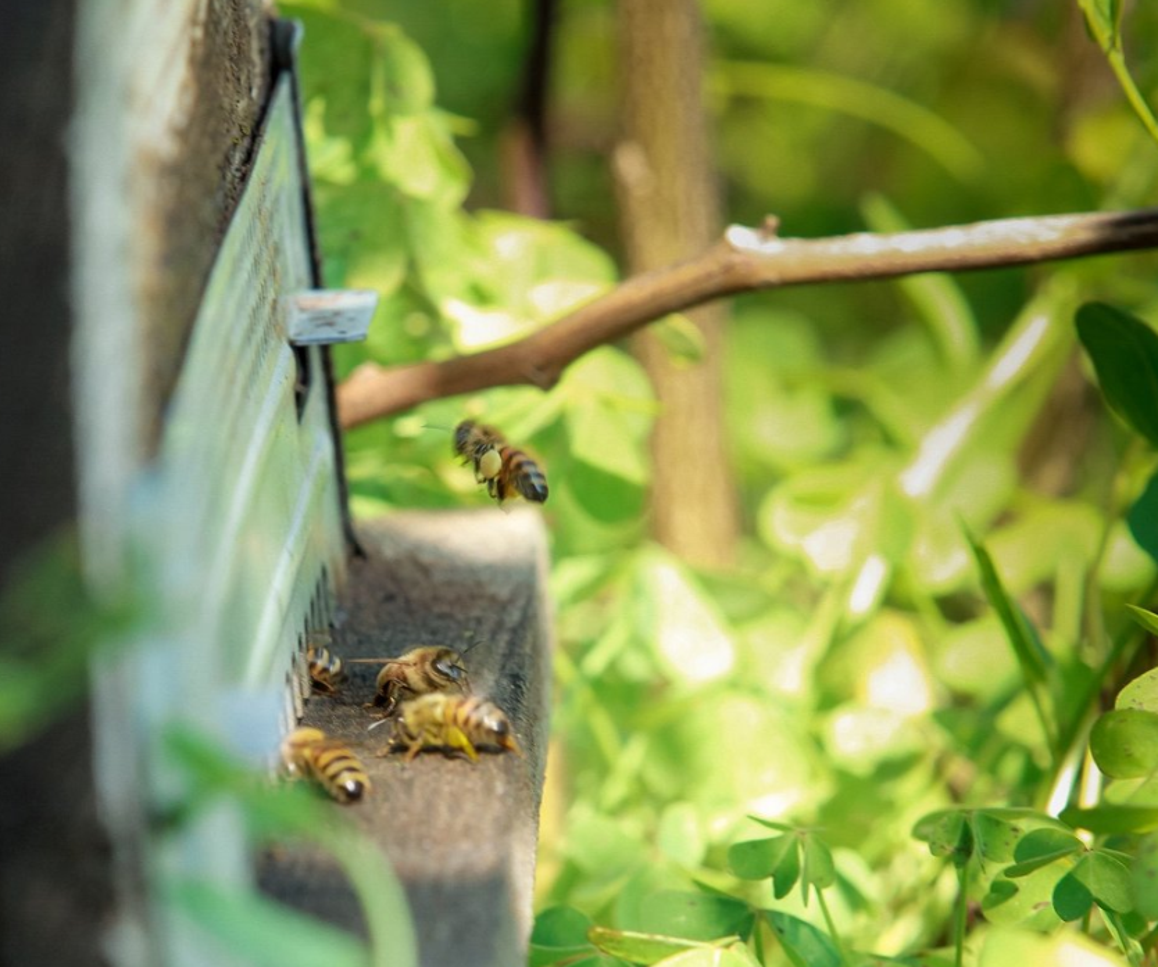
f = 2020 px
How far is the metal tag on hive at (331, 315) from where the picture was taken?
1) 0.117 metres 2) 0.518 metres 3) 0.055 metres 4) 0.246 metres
4

